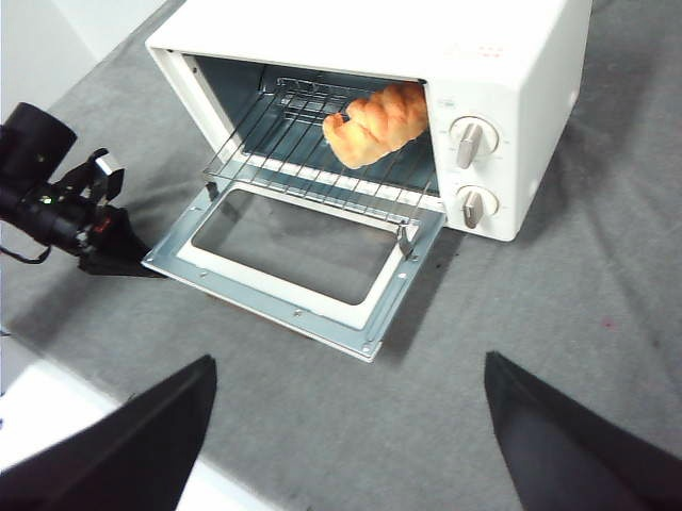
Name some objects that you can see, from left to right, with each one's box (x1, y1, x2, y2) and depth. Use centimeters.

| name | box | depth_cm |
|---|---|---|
| white toaster oven | [144, 0, 591, 361] | 56.4 |
| croissant | [322, 82, 428, 169] | 44.6 |

